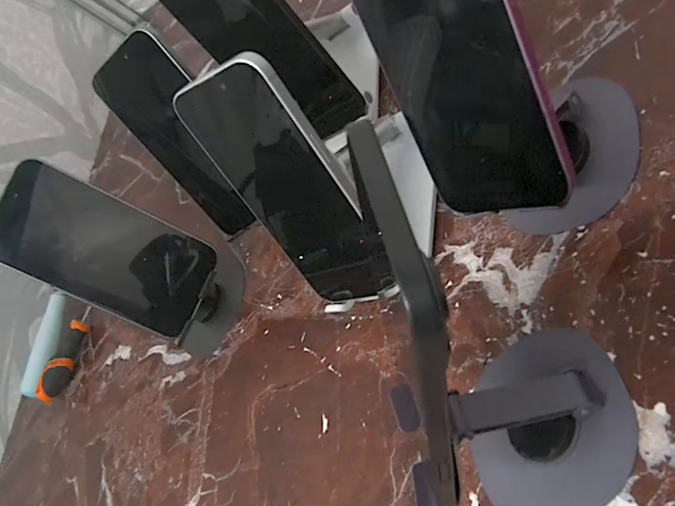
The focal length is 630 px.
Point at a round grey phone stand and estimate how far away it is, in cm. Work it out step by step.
Location: (599, 117)
Edges: (551, 233), (618, 84)
Size in the image = √((618 - 551)² + (233 - 84)²) = 163 px
Real size ≈ 8.1 cm
Distance from the camera = focal length × real size / size in the image = 630 × 8.1 / 163 = 31.3 cm
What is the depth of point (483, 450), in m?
0.312
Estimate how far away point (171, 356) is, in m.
0.538
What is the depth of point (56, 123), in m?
0.879
